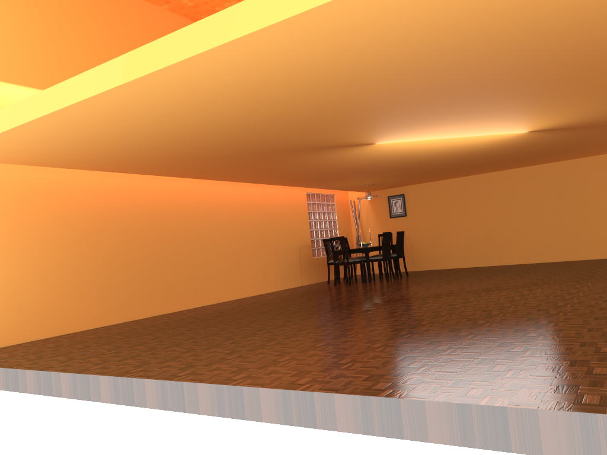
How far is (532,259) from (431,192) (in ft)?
7.30

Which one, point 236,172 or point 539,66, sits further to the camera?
point 236,172

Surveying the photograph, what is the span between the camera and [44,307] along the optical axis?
5.46 m

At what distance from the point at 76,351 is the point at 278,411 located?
2.53 m

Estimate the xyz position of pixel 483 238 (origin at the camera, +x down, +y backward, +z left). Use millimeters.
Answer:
(204, -9770, -3344)

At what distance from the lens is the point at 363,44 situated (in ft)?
9.30

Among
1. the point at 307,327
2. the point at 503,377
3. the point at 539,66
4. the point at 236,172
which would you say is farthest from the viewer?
the point at 236,172

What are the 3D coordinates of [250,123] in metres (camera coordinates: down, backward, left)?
(-0.85, -4.29, 0.43)

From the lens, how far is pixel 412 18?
8.39 feet

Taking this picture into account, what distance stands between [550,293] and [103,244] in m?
4.83

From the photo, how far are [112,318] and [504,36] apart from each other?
201 inches

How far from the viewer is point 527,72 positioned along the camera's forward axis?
3.65 meters

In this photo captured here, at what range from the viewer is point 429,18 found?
258 cm

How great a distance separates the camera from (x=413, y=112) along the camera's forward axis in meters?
4.49

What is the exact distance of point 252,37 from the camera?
2.59 m

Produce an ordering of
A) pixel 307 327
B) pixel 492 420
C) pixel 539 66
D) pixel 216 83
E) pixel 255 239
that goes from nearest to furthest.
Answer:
pixel 492 420 → pixel 216 83 → pixel 539 66 → pixel 307 327 → pixel 255 239

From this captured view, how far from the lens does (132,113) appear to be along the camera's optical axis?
3.68m

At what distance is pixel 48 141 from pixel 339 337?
2774mm

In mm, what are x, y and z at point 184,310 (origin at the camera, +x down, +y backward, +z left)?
(1104, -6966, 1575)

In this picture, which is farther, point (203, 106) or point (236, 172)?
point (236, 172)

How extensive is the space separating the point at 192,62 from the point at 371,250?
6350 mm

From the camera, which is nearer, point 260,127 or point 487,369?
point 487,369

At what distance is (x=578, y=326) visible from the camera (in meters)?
3.28
